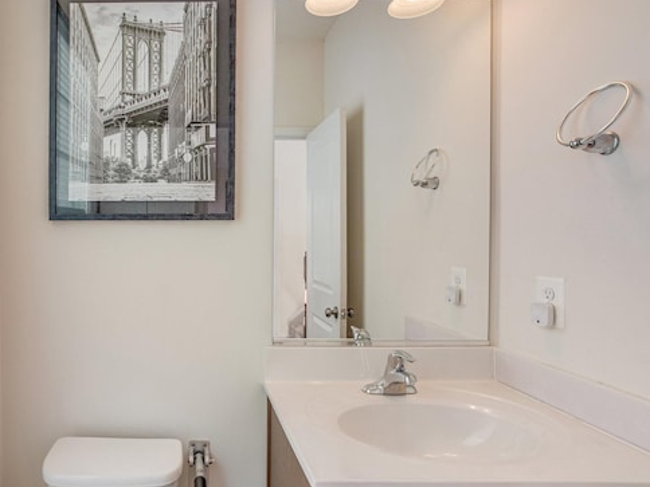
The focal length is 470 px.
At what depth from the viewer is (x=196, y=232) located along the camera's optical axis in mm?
1405

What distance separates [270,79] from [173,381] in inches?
37.8

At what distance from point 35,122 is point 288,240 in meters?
0.84

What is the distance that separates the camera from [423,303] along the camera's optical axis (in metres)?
1.48

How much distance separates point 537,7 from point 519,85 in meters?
0.19

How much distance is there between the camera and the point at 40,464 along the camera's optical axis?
1337 millimetres

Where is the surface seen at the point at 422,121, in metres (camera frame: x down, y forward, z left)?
(-0.37, 1.49, -0.29)

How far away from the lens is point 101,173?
4.48ft

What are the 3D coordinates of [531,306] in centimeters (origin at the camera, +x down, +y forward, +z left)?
(17, 128, -53)

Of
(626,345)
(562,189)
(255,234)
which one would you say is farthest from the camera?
(255,234)

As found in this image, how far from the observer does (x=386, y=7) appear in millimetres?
1483

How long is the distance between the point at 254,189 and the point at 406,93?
1.82 feet

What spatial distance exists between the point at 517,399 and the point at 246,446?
2.57ft

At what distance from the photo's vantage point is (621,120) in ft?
3.40

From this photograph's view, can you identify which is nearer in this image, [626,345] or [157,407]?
[626,345]

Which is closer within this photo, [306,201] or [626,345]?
[626,345]

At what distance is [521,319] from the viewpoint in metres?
1.35

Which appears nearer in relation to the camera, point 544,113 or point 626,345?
point 626,345

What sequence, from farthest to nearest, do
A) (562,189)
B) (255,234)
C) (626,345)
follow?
(255,234)
(562,189)
(626,345)

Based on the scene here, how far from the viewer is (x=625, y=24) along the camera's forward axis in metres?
1.04

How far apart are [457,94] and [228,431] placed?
1241 mm

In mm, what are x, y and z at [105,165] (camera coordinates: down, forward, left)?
(-232, 1368, 655)

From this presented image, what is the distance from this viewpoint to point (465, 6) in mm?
1505
